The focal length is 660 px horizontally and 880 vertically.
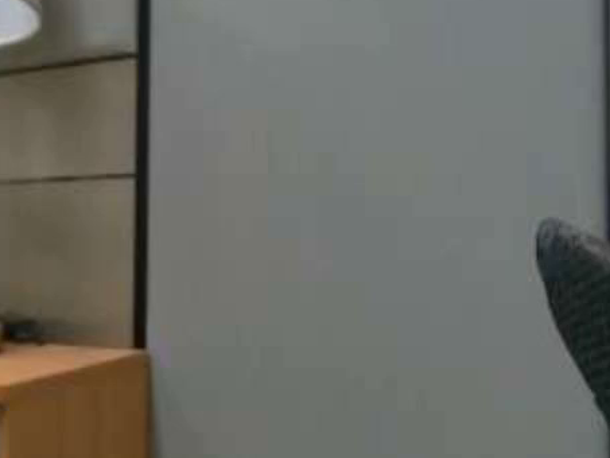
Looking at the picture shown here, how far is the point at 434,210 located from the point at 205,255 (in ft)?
0.97

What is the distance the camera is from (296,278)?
32.84 inches

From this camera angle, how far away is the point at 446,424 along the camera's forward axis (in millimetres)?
774

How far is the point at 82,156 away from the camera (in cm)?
94.1

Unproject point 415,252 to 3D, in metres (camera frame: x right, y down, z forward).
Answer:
(0.124, 0.021, 0.796)

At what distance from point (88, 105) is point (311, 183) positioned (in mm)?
356

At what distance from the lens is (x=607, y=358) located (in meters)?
0.11

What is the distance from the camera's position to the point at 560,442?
2.431ft

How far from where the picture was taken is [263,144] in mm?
857

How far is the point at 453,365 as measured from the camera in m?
0.78

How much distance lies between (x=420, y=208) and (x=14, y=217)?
61.1 cm

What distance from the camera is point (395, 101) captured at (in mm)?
814

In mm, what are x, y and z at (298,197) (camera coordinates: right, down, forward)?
(-13, -30, 841)

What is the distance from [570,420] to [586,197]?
0.18 meters

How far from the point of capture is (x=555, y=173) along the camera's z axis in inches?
30.05

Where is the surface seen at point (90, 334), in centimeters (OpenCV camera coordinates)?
(-31.6, 11.6, 93.0)

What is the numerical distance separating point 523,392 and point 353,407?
187mm

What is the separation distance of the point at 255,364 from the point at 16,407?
32.5 centimetres
